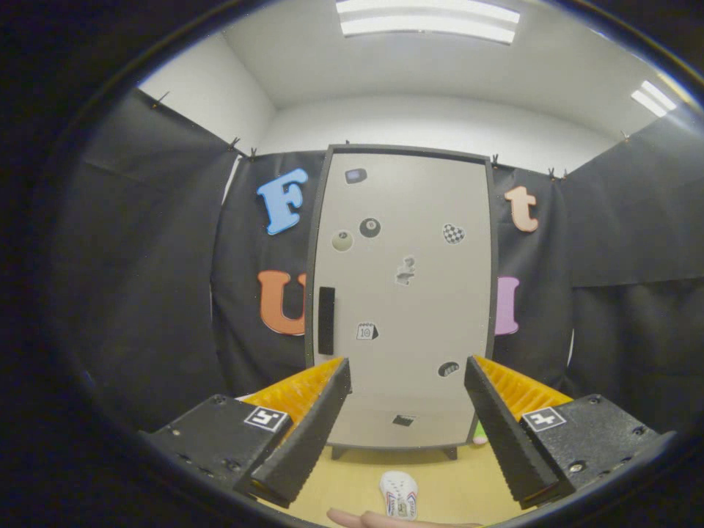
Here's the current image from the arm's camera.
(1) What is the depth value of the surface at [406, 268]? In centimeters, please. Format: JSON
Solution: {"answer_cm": 46.5}
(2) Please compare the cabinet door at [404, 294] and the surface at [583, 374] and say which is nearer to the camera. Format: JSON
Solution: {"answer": "cabinet door at [404, 294]"}
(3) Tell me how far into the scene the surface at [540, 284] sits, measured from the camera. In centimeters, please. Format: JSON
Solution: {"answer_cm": 87.0}
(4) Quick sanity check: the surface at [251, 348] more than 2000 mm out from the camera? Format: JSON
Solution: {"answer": false}
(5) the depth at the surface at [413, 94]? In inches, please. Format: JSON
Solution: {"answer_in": 56.0}
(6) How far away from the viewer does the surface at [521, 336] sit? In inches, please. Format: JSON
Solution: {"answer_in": 34.0}
